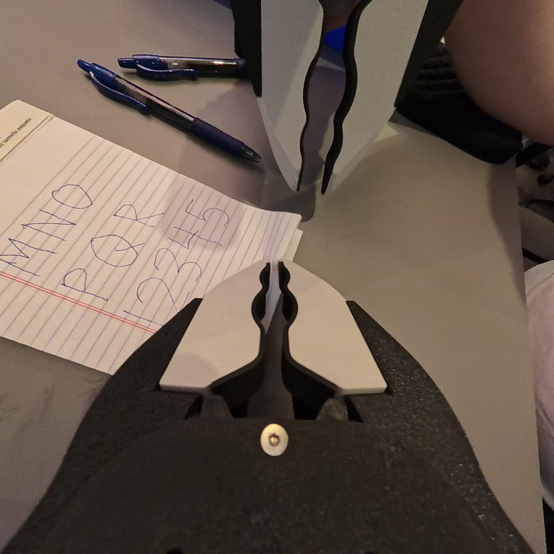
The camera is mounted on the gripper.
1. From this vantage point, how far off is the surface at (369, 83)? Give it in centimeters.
The surface at (369, 83) has a depth from the camera of 11.0 centimeters.
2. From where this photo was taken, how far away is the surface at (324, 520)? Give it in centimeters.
The surface at (324, 520) appears at a camera distance of 3.9 centimeters.
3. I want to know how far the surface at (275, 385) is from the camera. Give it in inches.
The distance from the camera to the surface at (275, 385) is 5.6 inches.
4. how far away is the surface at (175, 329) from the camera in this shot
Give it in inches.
The distance between the lens and the surface at (175, 329) is 3.2 inches.
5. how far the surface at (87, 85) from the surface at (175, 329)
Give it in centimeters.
The real-world distance between the surface at (87, 85) and the surface at (175, 329) is approximately 20.6 centimeters.
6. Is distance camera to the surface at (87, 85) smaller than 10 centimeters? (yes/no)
No.
